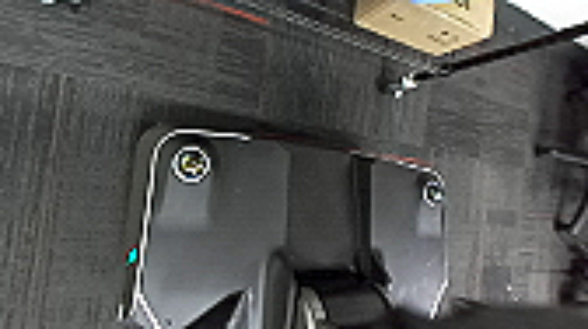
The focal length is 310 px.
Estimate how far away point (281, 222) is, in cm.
54.5
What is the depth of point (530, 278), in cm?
145.5
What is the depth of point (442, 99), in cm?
114.6
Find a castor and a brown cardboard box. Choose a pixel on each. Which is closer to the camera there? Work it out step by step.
Castor: pixel (397, 82), depth ≈ 95.4 cm
Brown cardboard box: pixel (425, 19), depth ≈ 65.1 cm
Comparison: 65.1 < 95.4
Answer: brown cardboard box
